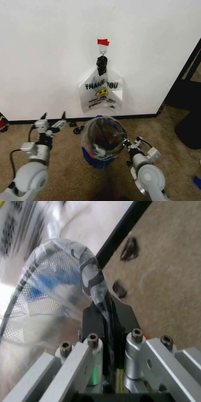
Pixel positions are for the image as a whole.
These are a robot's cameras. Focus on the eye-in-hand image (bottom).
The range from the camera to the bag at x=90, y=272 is 11.5cm.
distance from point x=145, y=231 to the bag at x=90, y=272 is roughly 35.5cm
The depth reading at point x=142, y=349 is 8.5cm.
